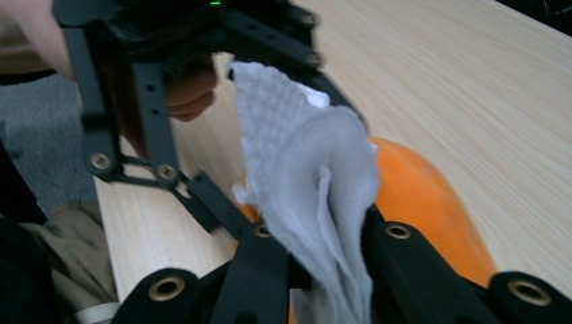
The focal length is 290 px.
Which is more close to camera, the point at [19, 149] or the wipe located at [310, 177]?
The nearer one is the wipe located at [310, 177].

does the point at [261, 204] exceed 6.2 in in distance from the camera
(Y/N)
N

In three-dimensional space, how far apart are the point at [19, 142] and the point at [19, 149]?
That's roughly 1.5 in.

Which of the point at [217, 60] and the point at [68, 261] is at the front, depth-wise?
That's the point at [68, 261].

Using depth, how far is the point at [389, 64] from the wipe located at [310, 177]?
Looks like 12.6 in.

